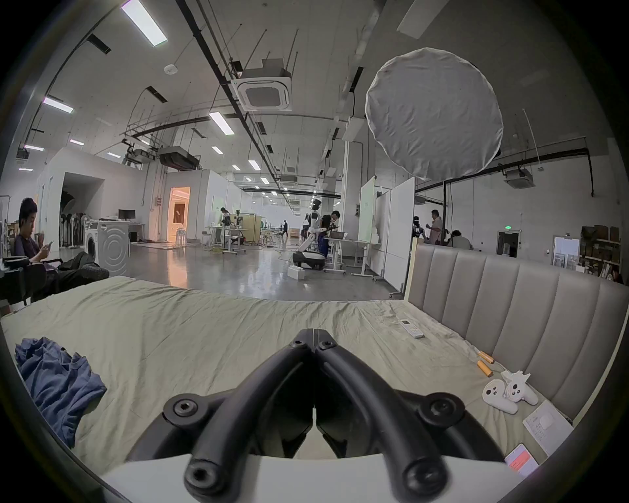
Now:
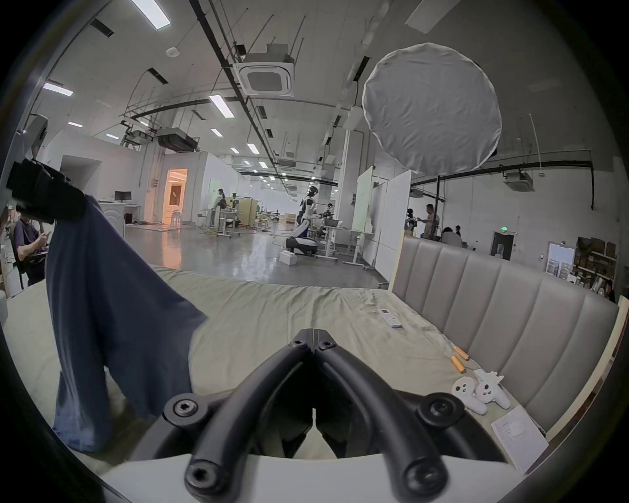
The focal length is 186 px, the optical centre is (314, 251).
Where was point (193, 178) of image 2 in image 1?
[196, 196]
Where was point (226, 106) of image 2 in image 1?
[226, 123]
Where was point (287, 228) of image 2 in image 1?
[292, 242]
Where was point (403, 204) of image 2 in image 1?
[409, 212]
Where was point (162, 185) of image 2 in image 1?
[165, 203]
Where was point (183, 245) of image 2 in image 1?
[189, 263]
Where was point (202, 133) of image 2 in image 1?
[203, 151]
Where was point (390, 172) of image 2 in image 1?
[392, 181]
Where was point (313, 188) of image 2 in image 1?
[316, 201]
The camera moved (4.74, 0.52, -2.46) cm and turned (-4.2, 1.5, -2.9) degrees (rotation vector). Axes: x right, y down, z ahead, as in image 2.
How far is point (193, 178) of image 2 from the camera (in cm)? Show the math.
In image 1: (196, 196)
Lens distortion: too large to triangulate
Estimated depth ≈ 580.0 cm
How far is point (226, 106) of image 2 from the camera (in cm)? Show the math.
In image 1: (226, 123)
Lens distortion: too large to triangulate
Estimated depth ≈ 331.9 cm
